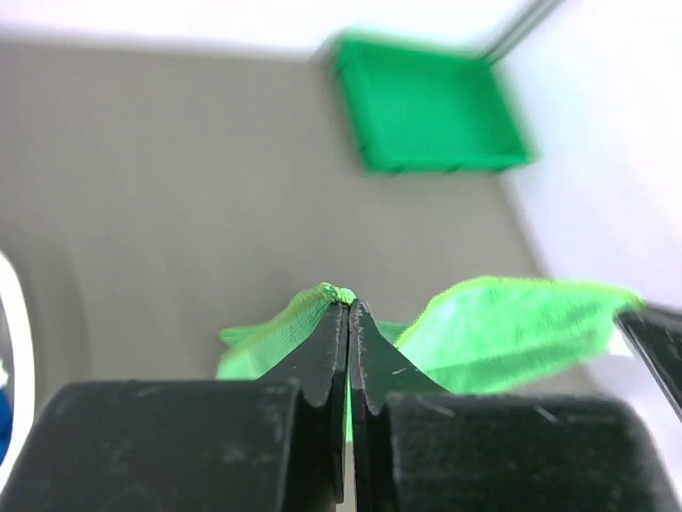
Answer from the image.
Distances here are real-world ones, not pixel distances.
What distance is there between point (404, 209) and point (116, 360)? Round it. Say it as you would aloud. Forty-six centimetres.
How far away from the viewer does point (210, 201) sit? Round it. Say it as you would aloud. Fifty-five centimetres.
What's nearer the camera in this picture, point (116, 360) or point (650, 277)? Point (116, 360).
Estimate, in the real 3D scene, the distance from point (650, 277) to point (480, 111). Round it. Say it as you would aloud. Forty-five centimetres.
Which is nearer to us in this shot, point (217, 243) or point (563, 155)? Point (217, 243).
